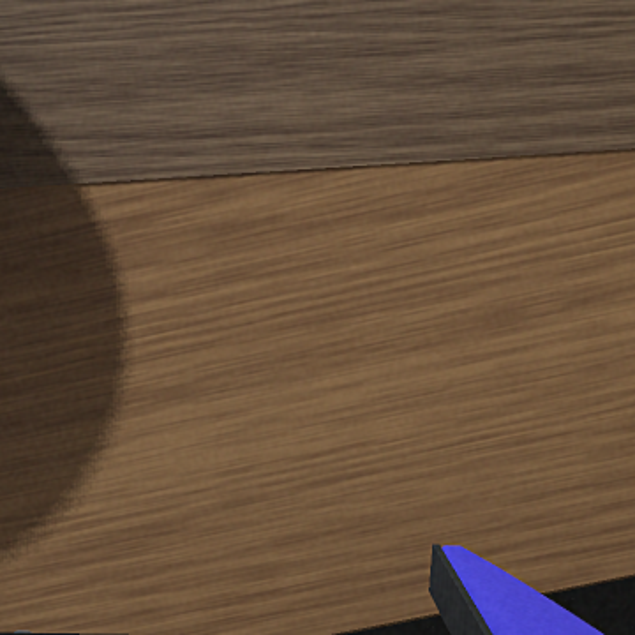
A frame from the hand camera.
Relative to the hand, does the point at (443, 16) fall on the left or right? Format: JSON
=> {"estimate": "right"}
How far in front of the tool tip does the point at (443, 16) sit along the gripper's axis, ignoring sideways offset (centimeters)? Format: JSON
=> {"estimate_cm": 6}
How much up-down offset separates the point at (443, 16) from the TCP's approach line in the tool frame (centimeters)? Format: JSON Count up as positive.
=> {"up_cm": 9}
